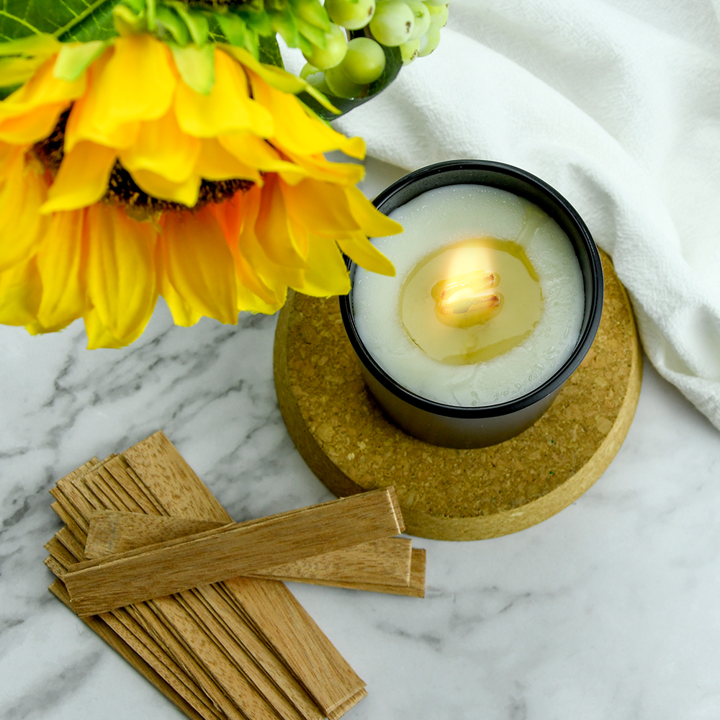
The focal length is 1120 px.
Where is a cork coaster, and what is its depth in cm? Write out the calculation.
Location: (456, 472)
Endpoints: (283, 417), (623, 438)
Size in pixels = √((623 - 283)² + (438 - 417)²) = 341 px
Real size ≈ 12.2 cm
Depth = focal length × real size / size in pixels = 1120 × 12.2 / 341 = 40.1 cm
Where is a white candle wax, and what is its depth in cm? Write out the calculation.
Location: (461, 228)
Endpoints: (385, 371), (556, 224)
Size in pixels = √((556 - 385)² + (371 - 224)²) = 225 px
Real size ≈ 7.0 cm
Depth = focal length × real size / size in pixels = 1120 × 7.0 / 225 = 34.8 cm
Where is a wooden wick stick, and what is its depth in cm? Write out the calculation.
Location: (232, 551)
Endpoints: (71, 592), (397, 508)
Size in pixels = √((397 - 71)² + (592 - 508)²) = 337 px
Real size ≈ 12.0 cm
Depth = focal length × real size / size in pixels = 1120 × 12.0 / 337 = 39.9 cm
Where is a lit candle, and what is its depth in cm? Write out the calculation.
Location: (474, 302)
Endpoints: (437, 443), (510, 166)
Size in pixels = √((510 - 437)² + (443 - 166)²) = 286 px
Real size ≈ 8.8 cm
Depth = focal length × real size / size in pixels = 1120 × 8.8 / 286 = 34.5 cm
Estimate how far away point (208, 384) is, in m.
0.447
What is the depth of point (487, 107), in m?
0.416
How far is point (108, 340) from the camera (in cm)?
27.2
